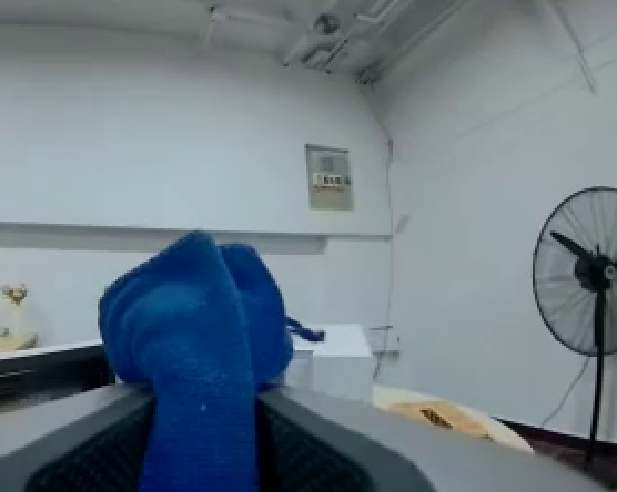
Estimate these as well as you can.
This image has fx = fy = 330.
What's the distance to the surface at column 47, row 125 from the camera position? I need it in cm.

I'd estimate 171.7 centimeters.

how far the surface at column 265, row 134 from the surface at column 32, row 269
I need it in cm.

It's about 202.8 centimeters.

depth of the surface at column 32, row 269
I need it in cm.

Its depth is about 169.2 centimeters.

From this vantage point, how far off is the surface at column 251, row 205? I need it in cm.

It's roughly 248.5 centimeters from the lens.

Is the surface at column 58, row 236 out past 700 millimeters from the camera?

Yes.

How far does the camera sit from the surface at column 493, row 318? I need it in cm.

Maybe 233.3 centimeters.

